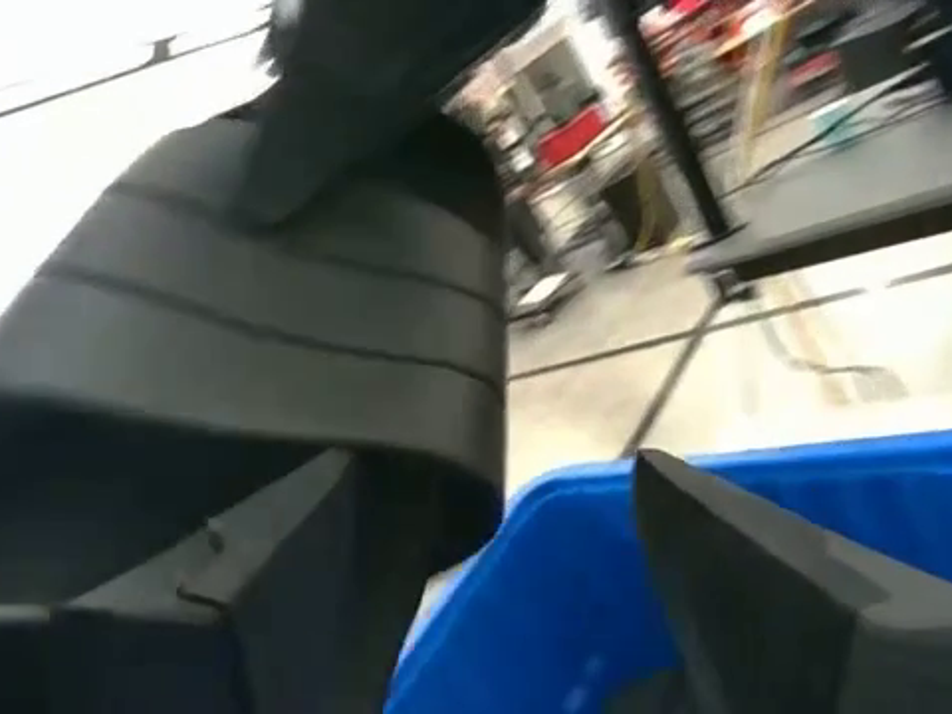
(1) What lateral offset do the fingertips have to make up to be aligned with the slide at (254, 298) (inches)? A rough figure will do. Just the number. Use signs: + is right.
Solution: -2
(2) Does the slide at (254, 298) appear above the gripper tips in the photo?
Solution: Yes
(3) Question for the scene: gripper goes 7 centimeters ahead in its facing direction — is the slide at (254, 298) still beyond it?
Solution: No
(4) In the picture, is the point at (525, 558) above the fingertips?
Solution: No
